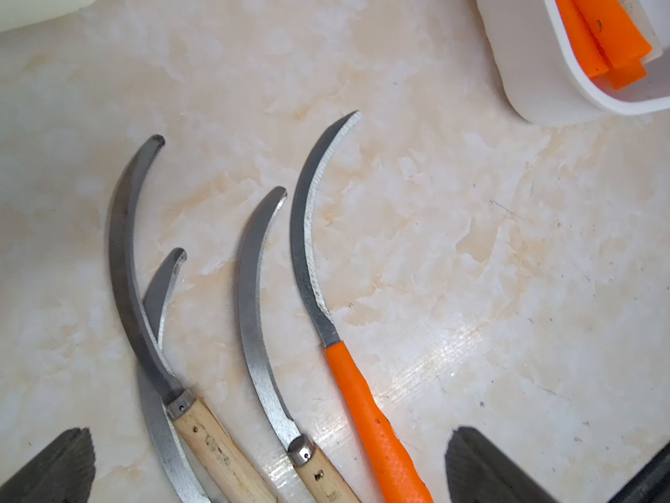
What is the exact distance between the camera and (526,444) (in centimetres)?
33.5

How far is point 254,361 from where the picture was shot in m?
0.256

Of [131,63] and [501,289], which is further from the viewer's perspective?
[501,289]

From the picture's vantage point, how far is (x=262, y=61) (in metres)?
0.277

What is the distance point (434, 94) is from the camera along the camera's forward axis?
1.079ft

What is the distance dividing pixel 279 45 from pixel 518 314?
0.269 m

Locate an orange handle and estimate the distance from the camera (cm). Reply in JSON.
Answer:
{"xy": [384, 443], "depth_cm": 27.6}

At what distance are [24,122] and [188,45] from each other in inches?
4.69

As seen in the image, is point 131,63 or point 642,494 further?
point 642,494

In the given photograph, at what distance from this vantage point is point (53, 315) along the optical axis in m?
0.215

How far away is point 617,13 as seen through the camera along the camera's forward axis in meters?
0.345

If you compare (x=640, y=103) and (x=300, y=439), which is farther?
(x=640, y=103)

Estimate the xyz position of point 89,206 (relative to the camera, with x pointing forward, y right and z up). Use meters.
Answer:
(0.227, -0.158, 0.027)

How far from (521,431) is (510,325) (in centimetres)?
7.4

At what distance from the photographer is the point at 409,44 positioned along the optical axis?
32.4cm

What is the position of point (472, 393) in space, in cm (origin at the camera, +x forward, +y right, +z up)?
(32.0, 9.7, -9.8)

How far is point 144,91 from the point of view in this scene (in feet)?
0.802

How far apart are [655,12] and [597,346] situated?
30.7 cm
